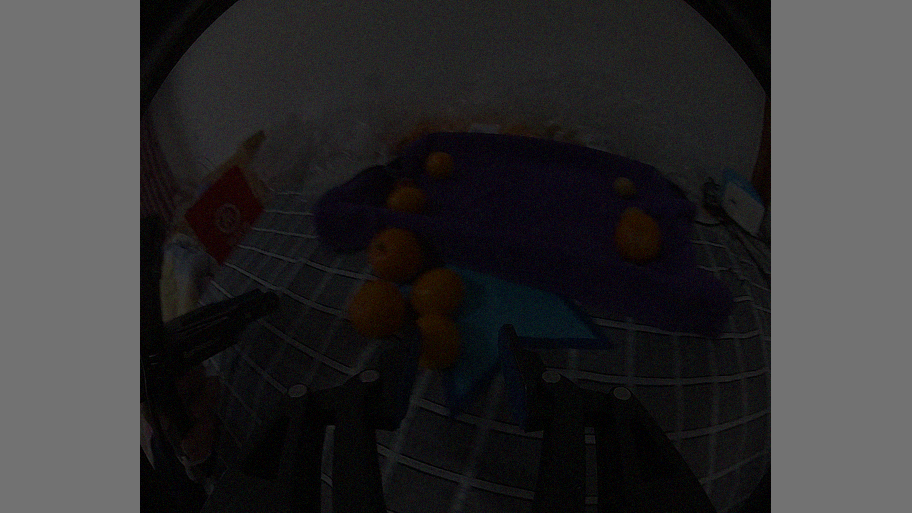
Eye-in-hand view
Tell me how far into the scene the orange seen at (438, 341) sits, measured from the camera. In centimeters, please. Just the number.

12.7

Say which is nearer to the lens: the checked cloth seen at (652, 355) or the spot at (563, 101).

checked cloth seen at (652, 355)

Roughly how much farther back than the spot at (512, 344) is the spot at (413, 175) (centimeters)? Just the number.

18.3

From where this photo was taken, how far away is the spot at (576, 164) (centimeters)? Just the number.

26.2

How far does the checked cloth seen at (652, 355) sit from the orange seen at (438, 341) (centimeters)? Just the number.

14.4

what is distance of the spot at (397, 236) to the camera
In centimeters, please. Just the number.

17.4

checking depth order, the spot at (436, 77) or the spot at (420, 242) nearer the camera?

spot at (420, 242)

